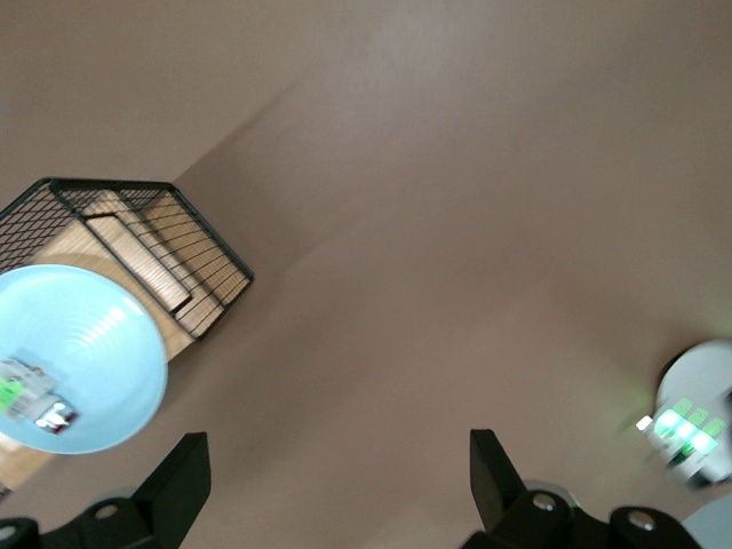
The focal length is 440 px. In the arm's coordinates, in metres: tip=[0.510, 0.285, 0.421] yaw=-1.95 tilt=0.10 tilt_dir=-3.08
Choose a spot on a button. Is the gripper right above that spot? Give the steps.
Button: at (29, 395)
Going straight down, the gripper lands at: (342, 254)
Offset right in the picture ≈ -0.281 m
Offset up in the picture ≈ -0.088 m
Picture right, in the arm's axes = (cos(yaw), sin(yaw)) = (cos(-1.95), sin(-1.95)) = (-0.370, -0.929)
Picture up, in the arm's axes = (-sin(yaw), cos(yaw)) = (0.929, -0.370)
Move = offset right × picture right + offset up × picture up = -0.281 × (-0.370, -0.929) + (-0.088) × (0.929, -0.370) = (0.022, 0.294) m
Target = tip + move = (0.510, 0.285) + (0.022, 0.294) = (0.532, 0.579) m
Length of the move = √(0.022² + 0.294²) = 0.295 m
Lined up (within 0.02 m)? 0.295 ≥ 0.02, so no
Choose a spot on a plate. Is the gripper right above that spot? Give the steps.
Plate: at (92, 343)
Going straight down, the gripper lands at: (342, 254)
Offset right in the picture ≈ -0.228 m
Offset up in the picture ≈ -0.047 m
Picture right, in the arm's axes = (cos(yaw), sin(yaw)) = (cos(-1.95), sin(-1.95)) = (-0.370, -0.929)
Picture up, in the arm's axes = (-sin(yaw), cos(yaw)) = (0.929, -0.370)
Move = offset right × picture right + offset up × picture up = -0.228 × (-0.370, -0.929) + (-0.047) × (0.929, -0.370) = (0.041, 0.229) m
Target = tip + move = (0.510, 0.285) + (0.041, 0.229) = (0.551, 0.514) m
Length of the move = √(0.041² + 0.229²) = 0.233 m
Lined up (within 0.02 m)? 0.233 ≥ 0.02, so no
